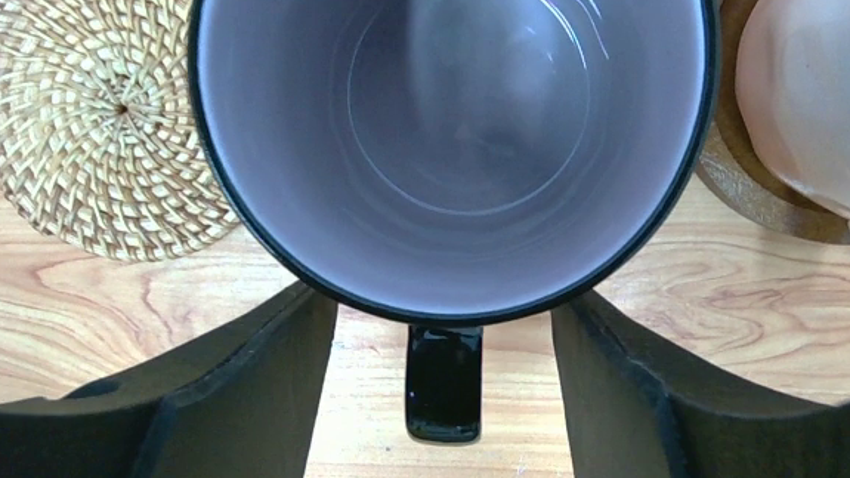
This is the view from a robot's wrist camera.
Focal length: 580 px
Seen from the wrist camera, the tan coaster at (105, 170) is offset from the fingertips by 11.4cm to the left.
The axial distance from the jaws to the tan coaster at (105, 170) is 5.2cm.
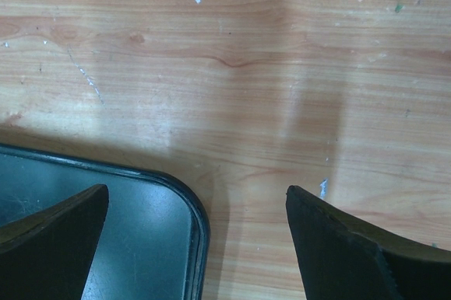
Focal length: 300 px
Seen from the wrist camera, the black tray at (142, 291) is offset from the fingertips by 4.2cm to the left.
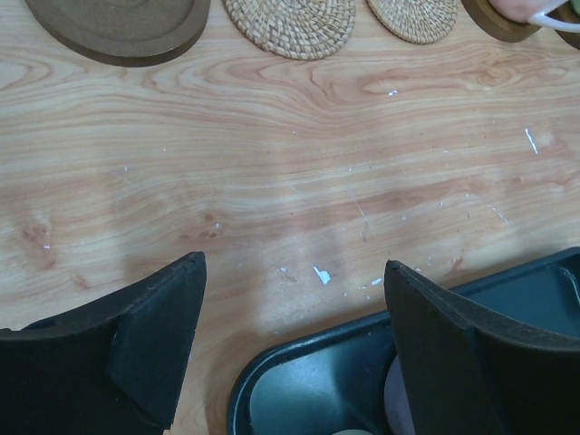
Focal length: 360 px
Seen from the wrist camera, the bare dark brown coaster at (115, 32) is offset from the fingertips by 11.1cm to the left.
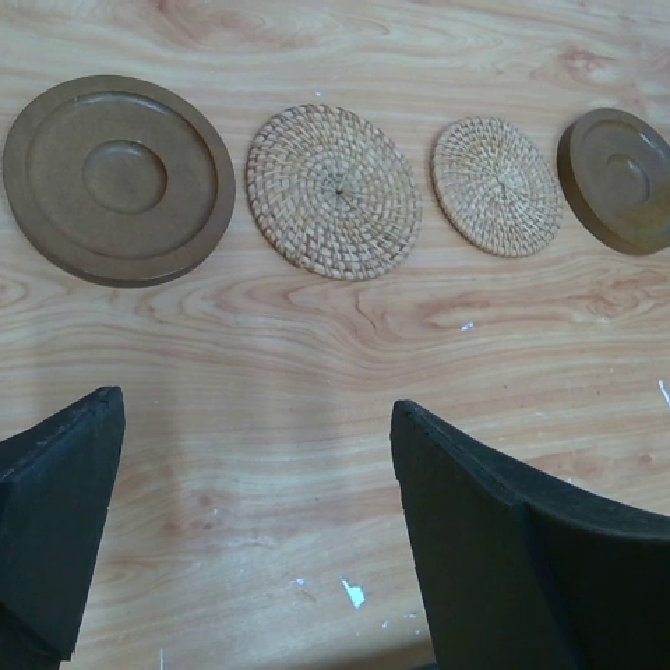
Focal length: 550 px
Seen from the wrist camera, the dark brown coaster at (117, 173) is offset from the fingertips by 7.1cm to the left.
